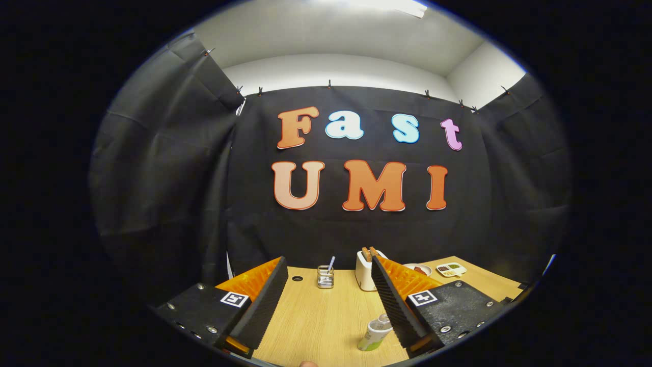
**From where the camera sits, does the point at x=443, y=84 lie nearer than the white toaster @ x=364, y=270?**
no

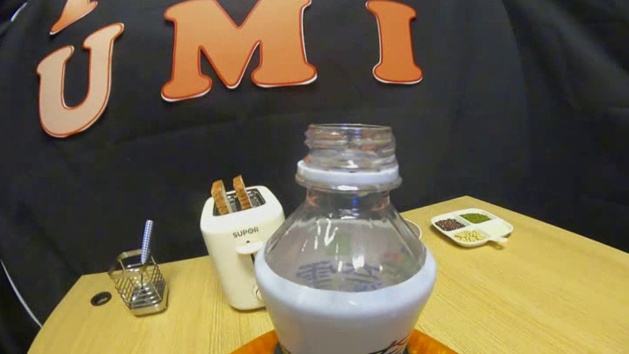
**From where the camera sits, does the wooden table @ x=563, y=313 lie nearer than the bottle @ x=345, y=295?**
no

